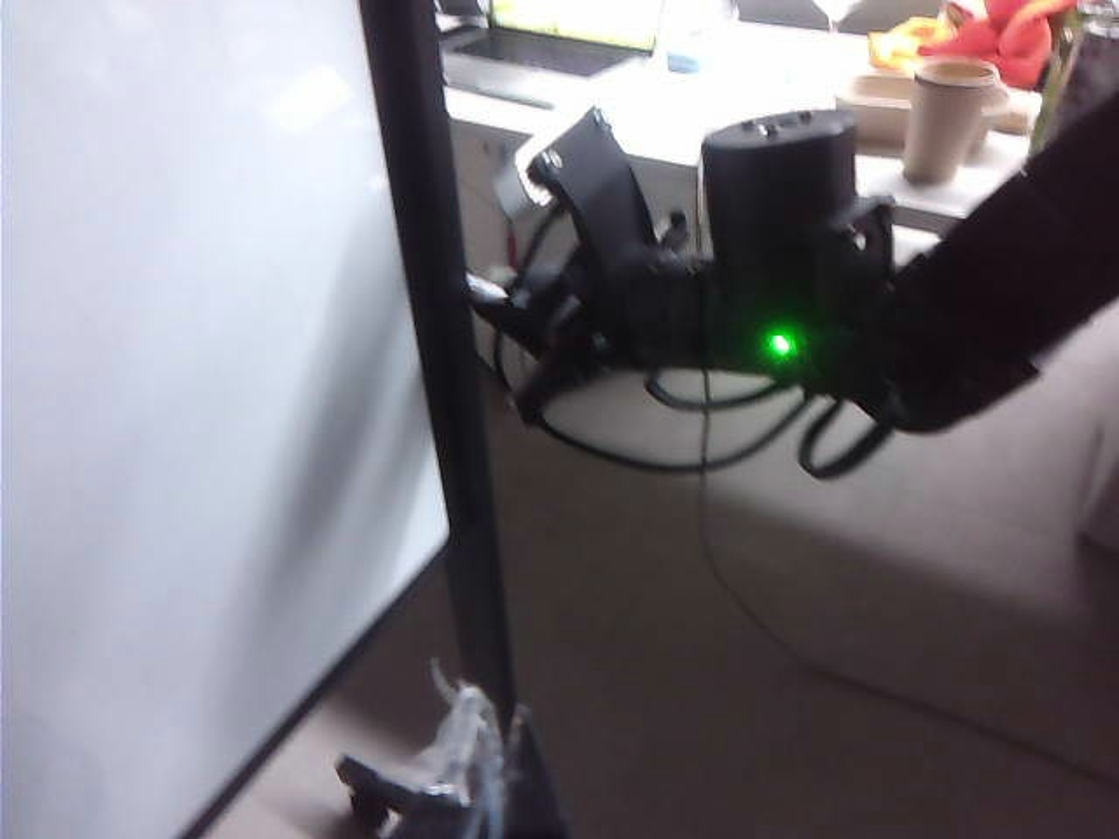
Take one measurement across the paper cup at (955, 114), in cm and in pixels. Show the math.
Actual size ≈ 11.4 cm
Endpoints: (945, 181), (964, 59)
Apparent size = √((964 − 945)² + (181 − 59)²) = 123 px
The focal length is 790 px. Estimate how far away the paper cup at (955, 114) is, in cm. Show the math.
Depth = focal length × actual size / apparent size = 790 × 11.4 / 123 = 73.2 cm
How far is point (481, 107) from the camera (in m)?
1.009
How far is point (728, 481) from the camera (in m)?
1.535
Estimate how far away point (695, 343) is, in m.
0.368
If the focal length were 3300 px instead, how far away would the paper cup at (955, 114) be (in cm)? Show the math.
Depth = focal length × actual size / apparent size = 3300 × 11.4 / 123 = 305.9 cm
